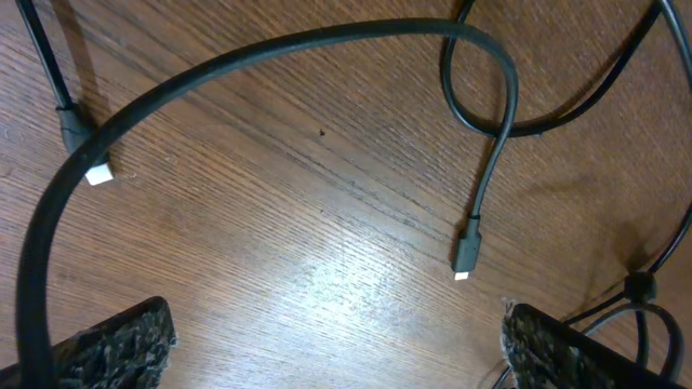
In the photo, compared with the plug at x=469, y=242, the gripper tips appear lower.
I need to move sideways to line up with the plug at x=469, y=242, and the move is 6.4 cm to the right.
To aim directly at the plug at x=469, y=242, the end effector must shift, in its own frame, down.
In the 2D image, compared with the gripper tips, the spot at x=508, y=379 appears lower.
